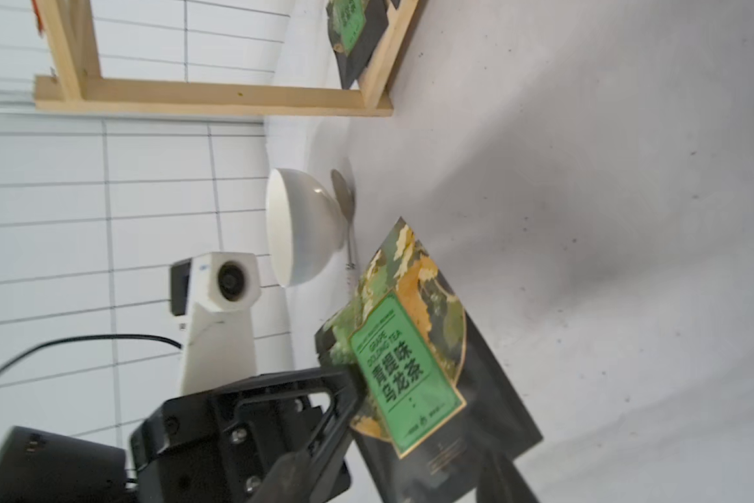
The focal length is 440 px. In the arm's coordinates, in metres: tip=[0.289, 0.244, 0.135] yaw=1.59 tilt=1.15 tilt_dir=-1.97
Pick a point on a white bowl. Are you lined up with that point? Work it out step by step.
White bowl: pixel (299, 230)
Going straight down, the gripper lands at: (717, 376)
Gap right in the image: about -0.331 m
Gap up in the image: about 0.021 m
Image right, in the arm's axes = (cos(yaw), sin(yaw)) = (cos(1.59), sin(1.59)) = (-0.019, 1.000)
Image up, in the arm's axes = (-sin(yaw), cos(yaw)) = (-1.000, -0.019)
Move = gap right * image right + gap up * image up = -0.331 * (-0.019, 1.000) + 0.021 * (-1.000, -0.019) = (-0.015, -0.331) m
Target = tip + move = (0.289, 0.244) + (-0.015, -0.331) = (0.274, -0.087) m
Distance to move = sqrt((-0.015)^2 + (-0.331)^2) = 0.331 m
Lined up (within 0.02 m)? 0.331 >= 0.02, so no
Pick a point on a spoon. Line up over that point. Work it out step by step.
Spoon: pixel (344, 205)
Going straight down, the gripper lands at: (717, 376)
Gap right in the image: about -0.349 m
Gap up in the image: about 0.041 m
Image right, in the arm's axes = (cos(yaw), sin(yaw)) = (cos(1.59), sin(1.59)) = (-0.019, 1.000)
Image up, in the arm's axes = (-sin(yaw), cos(yaw)) = (-1.000, -0.019)
Move = gap right * image right + gap up * image up = -0.349 * (-0.019, 1.000) + 0.041 * (-1.000, -0.019) = (-0.034, -0.350) m
Target = tip + move = (0.289, 0.244) + (-0.034, -0.350) = (0.255, -0.106) m
Distance to move = sqrt((-0.034)^2 + (-0.350)^2) = 0.352 m
Lined up before the move (within 0.02 m)? 0.352 >= 0.02, so no
